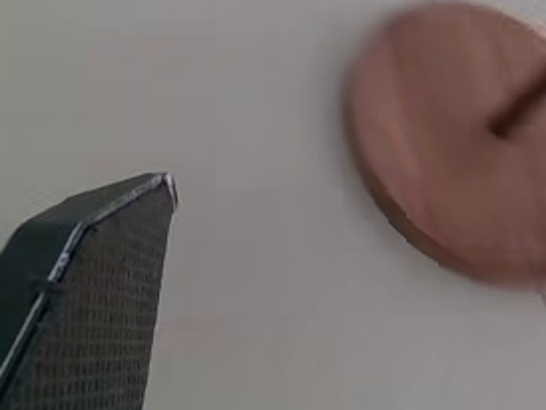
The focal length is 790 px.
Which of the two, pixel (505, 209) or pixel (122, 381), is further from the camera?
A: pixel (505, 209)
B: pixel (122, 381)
A

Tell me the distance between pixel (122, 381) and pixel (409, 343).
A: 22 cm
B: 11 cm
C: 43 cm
A

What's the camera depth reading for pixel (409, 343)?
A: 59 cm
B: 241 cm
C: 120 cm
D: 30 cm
D

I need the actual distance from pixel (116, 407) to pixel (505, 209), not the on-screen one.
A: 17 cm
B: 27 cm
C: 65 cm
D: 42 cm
B

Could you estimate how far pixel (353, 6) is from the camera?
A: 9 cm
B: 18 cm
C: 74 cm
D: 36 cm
D

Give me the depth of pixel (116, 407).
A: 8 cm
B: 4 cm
A

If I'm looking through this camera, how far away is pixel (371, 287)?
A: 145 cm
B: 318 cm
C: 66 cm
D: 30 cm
D

